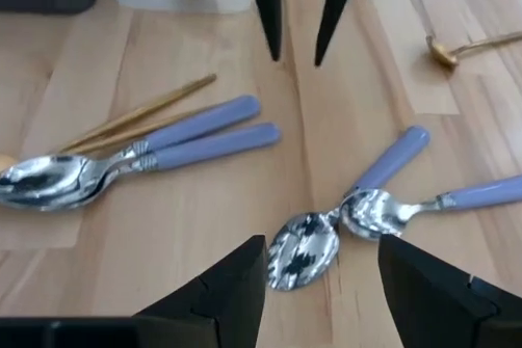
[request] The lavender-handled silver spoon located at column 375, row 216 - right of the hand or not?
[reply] yes
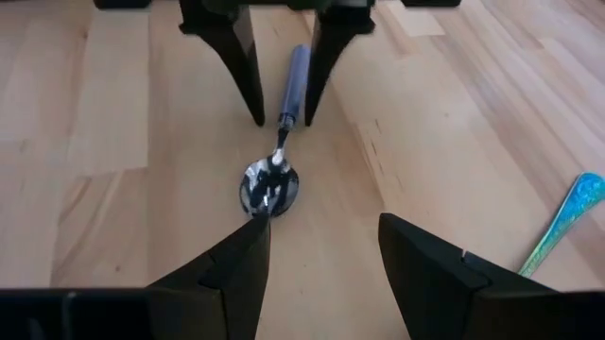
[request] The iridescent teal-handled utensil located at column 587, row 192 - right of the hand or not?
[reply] yes
